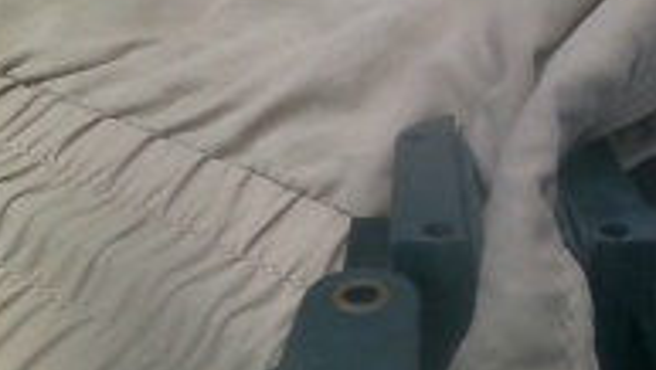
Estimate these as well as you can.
**Question:** For the surface at (209, 249) and the surface at (368, 242), whose distance to the camera is larger?
**Answer:** surface at (209, 249)

**Question:** What is the direct line distance between the surface at (368, 242) and the surface at (209, 249) in inches? A rough figure will do. Digits only.
**Answer:** 2

**Question:** Is the camera closer to the surface at (385, 259) than to the surface at (127, 195)? True or false?
**Answer:** True.

**Question:** Give me the range from the camera to the surface at (637, 134). Answer in inches. A rough figure will do. Digits only.
**Answer:** 4

**Question:** How far from the camera would you say the surface at (69, 18) is in inches? A rough figure will do. Digits only.
**Answer:** 8

**Question:** How far is the surface at (637, 134) to the surface at (127, 195) in inches? A rough figure will do. Digits only.
**Answer:** 4

**Question:** How much distance separates the camera from the surface at (22, 62) in inches? A rough figure will do. Digits only.
**Answer:** 7

